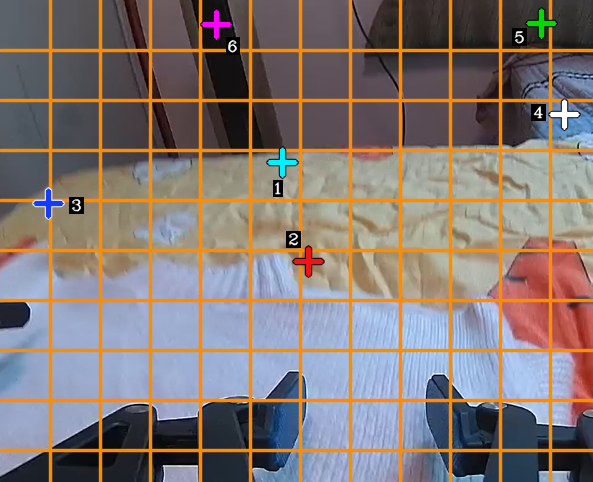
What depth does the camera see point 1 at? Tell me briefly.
Looks like 0.559 m.
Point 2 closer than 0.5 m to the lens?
yes
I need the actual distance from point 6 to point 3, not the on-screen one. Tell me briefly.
Looks like 0.444 m.
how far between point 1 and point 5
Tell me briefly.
Best guess: 0.873 m.
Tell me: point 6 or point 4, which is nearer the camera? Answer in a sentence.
That would be point 4.
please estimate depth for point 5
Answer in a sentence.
Its depth is about 0.967 m.
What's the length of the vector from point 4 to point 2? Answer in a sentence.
My estimate is 0.527 m.
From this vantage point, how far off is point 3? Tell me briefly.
Somewhere near 0.659 m.
